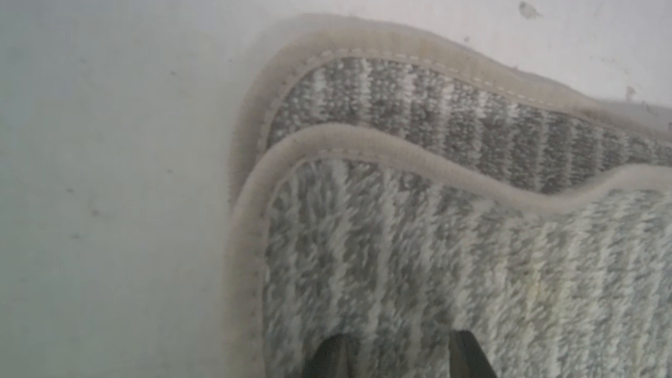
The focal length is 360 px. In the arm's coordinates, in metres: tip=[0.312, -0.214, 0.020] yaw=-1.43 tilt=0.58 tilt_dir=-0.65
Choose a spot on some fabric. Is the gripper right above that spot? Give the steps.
Fabric: pixel (623, 288)
Going straight down, the gripper lands at: (375, 344)
Error right in the picture ≈ 0.087 m
Error up in the picture ≈ 0.002 m
Picture right, in the arm's axes = (cos(yaw), sin(yaw)) = (cos(-1.43), sin(-1.43)) = (0.140, -0.990)
Picture up, in the arm's axes = (-sin(yaw), cos(yaw)) = (0.990, 0.140)
Move = error right × picture right + error up × picture up = 0.087 × (0.140, -0.990) + 0.002 × (0.990, 0.140) = (0.014, -0.086) m
Target = tip + move = (0.312, -0.214) + (0.014, -0.086) = (0.326, -0.300) m
Length of the move = √(0.014² + (-0.086)²) = 0.087 m
Lined up (within 0.02 m)? 0.087 ≥ 0.02, so no
